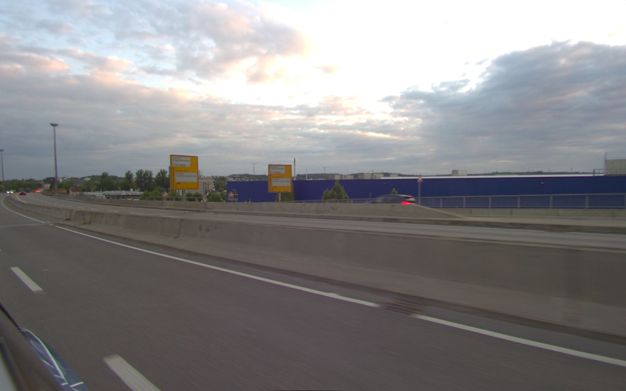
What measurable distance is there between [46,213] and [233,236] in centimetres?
2568

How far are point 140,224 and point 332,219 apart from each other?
9163 mm

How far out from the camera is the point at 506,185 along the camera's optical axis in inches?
1912

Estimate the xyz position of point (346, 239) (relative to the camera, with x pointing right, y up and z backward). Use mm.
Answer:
(718, -840, -6185)

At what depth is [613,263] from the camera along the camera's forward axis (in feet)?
12.4

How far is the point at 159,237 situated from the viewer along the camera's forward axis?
11.1 metres

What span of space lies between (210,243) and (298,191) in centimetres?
6534

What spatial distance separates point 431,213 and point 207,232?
9.85 metres

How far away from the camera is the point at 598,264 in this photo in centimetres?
384

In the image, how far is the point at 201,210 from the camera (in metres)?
27.7

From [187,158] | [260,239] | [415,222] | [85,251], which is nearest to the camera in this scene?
[260,239]

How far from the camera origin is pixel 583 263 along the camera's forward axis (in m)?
3.96

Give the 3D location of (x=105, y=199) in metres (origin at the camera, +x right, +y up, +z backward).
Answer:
(-29.97, -0.78, -48.07)

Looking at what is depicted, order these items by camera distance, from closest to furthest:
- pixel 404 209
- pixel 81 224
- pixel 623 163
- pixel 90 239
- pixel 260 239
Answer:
1. pixel 260 239
2. pixel 90 239
3. pixel 404 209
4. pixel 81 224
5. pixel 623 163

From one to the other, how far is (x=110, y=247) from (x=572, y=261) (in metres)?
11.3

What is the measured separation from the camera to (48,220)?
71.7 ft

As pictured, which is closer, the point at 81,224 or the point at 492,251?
the point at 492,251

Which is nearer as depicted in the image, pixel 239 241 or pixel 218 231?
pixel 239 241

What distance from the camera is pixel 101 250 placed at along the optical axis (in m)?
9.63

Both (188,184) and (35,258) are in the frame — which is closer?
(35,258)

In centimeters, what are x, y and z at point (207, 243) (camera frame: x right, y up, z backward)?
(-291, -136, -937)

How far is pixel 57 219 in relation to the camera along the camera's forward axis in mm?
22050

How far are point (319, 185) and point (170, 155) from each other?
4108 cm
